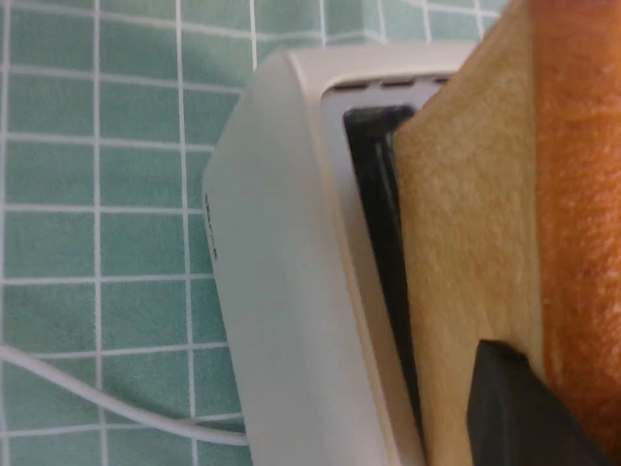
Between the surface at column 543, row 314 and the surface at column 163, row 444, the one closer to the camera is the surface at column 543, row 314.
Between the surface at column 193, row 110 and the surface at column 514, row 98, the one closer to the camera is the surface at column 514, row 98.
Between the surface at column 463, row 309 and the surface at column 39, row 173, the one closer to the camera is the surface at column 463, row 309.
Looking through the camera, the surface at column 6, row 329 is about 30.7 cm away.
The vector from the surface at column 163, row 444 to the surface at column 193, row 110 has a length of 19.7 cm.
